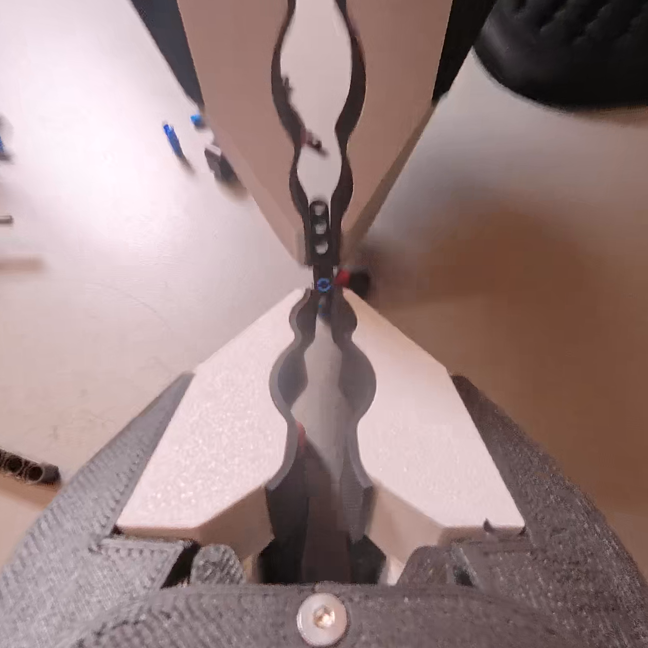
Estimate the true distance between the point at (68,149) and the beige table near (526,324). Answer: 22.2 cm
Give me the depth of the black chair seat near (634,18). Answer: 20.6 cm
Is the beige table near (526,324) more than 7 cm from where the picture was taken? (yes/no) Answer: yes
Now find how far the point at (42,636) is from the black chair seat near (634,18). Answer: 30.7 cm
